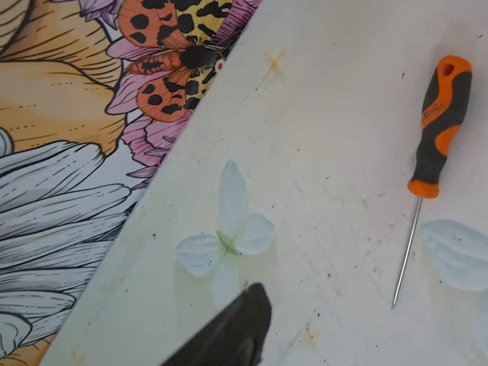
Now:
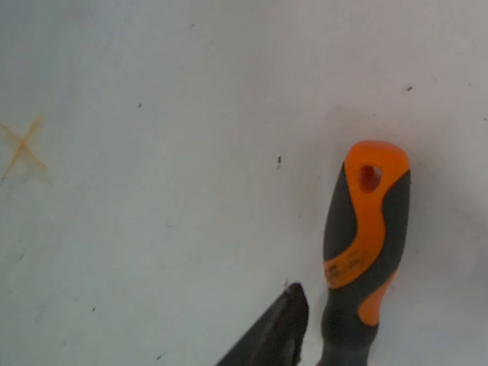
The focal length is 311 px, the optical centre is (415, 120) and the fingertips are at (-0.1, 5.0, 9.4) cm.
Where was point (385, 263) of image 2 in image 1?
[452, 114]
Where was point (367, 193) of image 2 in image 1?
[445, 75]
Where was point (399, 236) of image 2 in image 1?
[462, 104]
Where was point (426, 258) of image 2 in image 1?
[481, 133]
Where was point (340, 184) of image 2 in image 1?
[438, 74]
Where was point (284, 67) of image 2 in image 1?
[411, 23]
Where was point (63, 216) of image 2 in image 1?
[289, 100]
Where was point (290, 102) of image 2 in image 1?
[412, 43]
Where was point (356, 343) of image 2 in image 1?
[433, 159]
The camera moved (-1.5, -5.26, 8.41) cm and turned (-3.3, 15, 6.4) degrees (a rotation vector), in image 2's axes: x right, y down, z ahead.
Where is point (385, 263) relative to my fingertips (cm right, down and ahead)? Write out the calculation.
Same point in image 1: (452, 114)
Lens distortion: small
Without the rotation = (452, 114) rotated by (3.3, -15, -6.4) degrees = (368, 96)
Shift in y = 96 − 263 = -167 px
Pixels from centre = 96 − 120 = -24 px
Depth = (focal length × move down − pixels from centre × move ahead) ÷ shift = (311 × (-5.26) − (-24) × 8.41) ÷ (-167) = (-1635.86 − (-201.84)) ÷ (-167) = -1434.02 ÷ (-167) = 8.6 cm
Right of the camera ≈ -0.8 cm
Down from the camera ≈ 3.7 cm
Offset = (right, down, depth) − fingertips = (-0.8, 3.7, 8.6) − (-0.1, 5.0, 9.4) = (-0.7, -1.3, -0.8) cm
Between the fingers? maybe
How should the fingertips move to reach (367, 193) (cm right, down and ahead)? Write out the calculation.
Same point in image 1: (445, 75)
Lens distortion: small
Without the rotation = (445, 75) rotated by (3.3, -15, -6.4) degrees = (357, 57)
Shift in y = 57 − 193 = -136 px
Pixels from centre = 57 − 120 = -63 px
Depth = (focal length × move down − pixels from centre × move ahead) ÷ shift = (311 × (-5.26) − (-63) × 8.41) ÷ (-136) = (-1635.86 − (-529.83)) ÷ (-136) = -1106.03 ÷ (-136) = 8.1 cm
Right of the camera = (x − centre x) × depth ÷ focal length = (367 − 415) × 8.1 ÷ 311 = -1.3 cm
Down from the camera = (y − centre y) × depth ÷ focal length = (193 − 120) × 8.1 ÷ 311 = 1.9 cm
Offset = (right, down, depth) − fingertips = (-1.3, 1.9, 8.1) − (-0.1, 5.0, 9.4) = (-1.2, -3.1, -1.3) cm
Between the fingers? no
